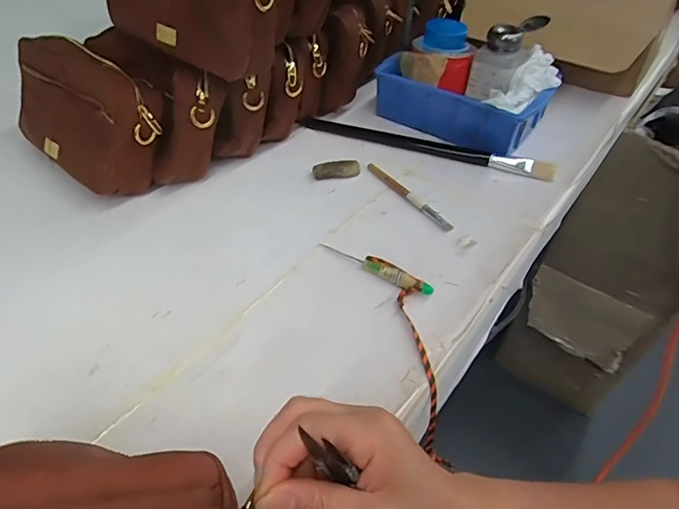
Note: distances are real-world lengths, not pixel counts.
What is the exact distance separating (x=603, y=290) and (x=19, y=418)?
3.120 feet

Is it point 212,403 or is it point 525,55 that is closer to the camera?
point 212,403

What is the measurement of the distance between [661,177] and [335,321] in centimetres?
62.0

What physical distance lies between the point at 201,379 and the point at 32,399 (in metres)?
0.123

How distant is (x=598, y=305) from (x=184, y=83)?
2.838 ft

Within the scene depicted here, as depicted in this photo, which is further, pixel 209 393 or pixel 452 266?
pixel 452 266

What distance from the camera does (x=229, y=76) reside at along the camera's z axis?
1.515 feet

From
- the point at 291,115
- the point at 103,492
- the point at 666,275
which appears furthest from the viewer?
the point at 666,275

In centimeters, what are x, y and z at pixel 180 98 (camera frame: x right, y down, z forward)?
(-16.0, -15.7, 48.8)

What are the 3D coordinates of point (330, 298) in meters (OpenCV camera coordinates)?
(-0.008, 0.039, 0.424)

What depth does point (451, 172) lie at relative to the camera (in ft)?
1.853

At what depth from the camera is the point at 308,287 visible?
0.431m

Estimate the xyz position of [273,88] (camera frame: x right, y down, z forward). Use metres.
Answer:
(-0.073, -0.182, 0.533)

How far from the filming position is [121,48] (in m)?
0.525

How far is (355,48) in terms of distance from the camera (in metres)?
0.590

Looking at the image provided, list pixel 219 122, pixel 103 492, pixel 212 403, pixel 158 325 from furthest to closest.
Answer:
pixel 219 122
pixel 158 325
pixel 212 403
pixel 103 492

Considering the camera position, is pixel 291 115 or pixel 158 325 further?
pixel 291 115

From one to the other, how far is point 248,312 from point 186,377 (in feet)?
0.240

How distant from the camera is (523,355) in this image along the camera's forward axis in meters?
1.168

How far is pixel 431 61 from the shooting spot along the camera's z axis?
1.938ft

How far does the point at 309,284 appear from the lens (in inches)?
17.09

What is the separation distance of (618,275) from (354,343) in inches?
28.55

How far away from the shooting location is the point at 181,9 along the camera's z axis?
0.455 m
